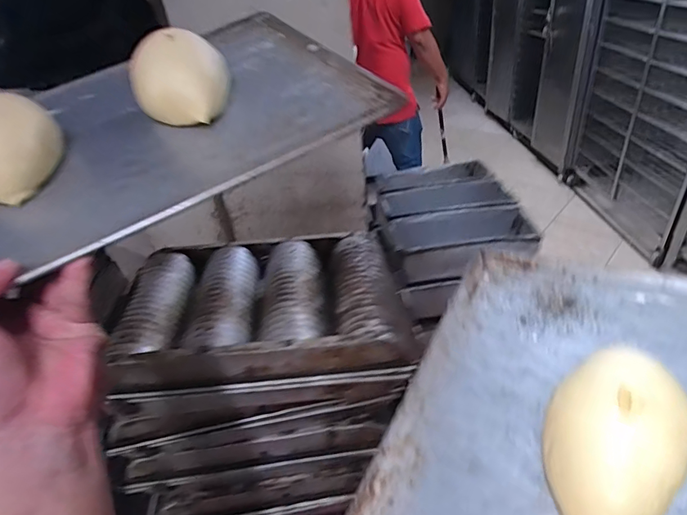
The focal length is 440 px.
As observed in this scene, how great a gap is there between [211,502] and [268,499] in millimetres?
89

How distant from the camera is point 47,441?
0.836ft

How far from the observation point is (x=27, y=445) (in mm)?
250

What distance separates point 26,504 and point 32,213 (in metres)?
0.21

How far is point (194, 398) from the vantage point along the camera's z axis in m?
0.55

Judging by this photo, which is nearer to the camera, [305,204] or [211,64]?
[211,64]

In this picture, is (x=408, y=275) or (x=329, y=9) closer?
(x=408, y=275)

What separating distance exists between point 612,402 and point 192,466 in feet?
1.93

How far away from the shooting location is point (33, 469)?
0.25 m

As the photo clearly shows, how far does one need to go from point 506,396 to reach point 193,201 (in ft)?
0.90

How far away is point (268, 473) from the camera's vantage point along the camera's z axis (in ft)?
2.20

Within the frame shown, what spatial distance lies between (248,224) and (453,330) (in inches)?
34.91

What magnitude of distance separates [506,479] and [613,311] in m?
0.17

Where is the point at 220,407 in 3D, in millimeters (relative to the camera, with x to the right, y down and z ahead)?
(-161, 198, 577)

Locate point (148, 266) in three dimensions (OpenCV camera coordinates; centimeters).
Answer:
(-31.3, 1.5, 71.4)

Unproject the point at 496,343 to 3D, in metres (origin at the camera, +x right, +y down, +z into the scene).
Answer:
(0.132, 0.075, 0.379)

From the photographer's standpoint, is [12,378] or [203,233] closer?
[12,378]

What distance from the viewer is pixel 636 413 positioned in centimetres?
25.0

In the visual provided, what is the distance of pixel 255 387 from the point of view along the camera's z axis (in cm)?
53.4

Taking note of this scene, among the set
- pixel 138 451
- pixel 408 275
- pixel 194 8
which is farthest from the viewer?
pixel 194 8

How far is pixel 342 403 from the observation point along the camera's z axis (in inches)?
24.44

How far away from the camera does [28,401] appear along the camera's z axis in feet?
0.82

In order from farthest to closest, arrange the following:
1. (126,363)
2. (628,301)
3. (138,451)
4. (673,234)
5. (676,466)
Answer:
(673,234)
(138,451)
(126,363)
(628,301)
(676,466)
